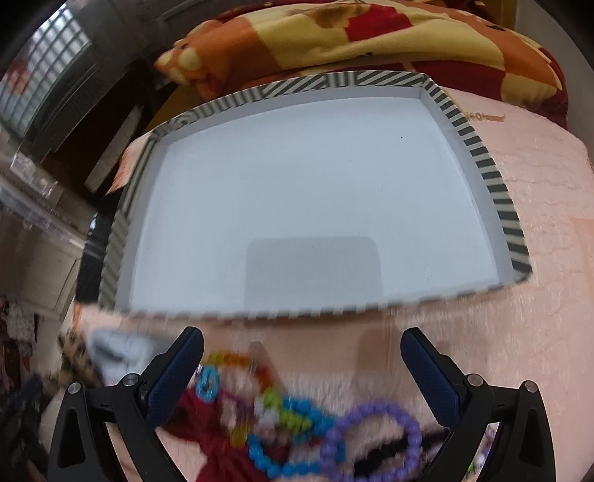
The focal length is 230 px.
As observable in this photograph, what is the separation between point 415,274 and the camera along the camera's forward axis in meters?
0.14

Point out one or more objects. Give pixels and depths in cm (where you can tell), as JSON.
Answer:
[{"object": "red fabric scrunchie", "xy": [216, 445], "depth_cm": 10.0}, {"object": "purple bead bracelet", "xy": [376, 438]}, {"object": "blue bead bracelet", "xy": [273, 457]}]

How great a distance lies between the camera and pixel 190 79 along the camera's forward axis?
0.23m

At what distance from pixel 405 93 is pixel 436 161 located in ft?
0.34

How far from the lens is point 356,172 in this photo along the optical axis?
0.590 ft

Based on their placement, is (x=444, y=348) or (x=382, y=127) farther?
(x=382, y=127)

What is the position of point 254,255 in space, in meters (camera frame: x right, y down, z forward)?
(-0.031, 0.010, 0.169)

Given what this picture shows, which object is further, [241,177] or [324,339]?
[241,177]

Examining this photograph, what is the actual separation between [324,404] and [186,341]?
0.302ft

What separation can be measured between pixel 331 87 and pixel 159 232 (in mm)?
231

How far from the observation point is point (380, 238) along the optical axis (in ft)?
0.51

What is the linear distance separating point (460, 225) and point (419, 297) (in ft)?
0.22

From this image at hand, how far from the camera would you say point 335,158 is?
190 millimetres

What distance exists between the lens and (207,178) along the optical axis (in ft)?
0.70

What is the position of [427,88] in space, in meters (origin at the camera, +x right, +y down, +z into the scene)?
(0.136, -0.166, 0.181)

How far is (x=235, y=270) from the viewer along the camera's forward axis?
0.17 metres

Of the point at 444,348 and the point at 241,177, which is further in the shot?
the point at 241,177

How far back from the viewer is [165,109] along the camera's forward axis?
0.37 m
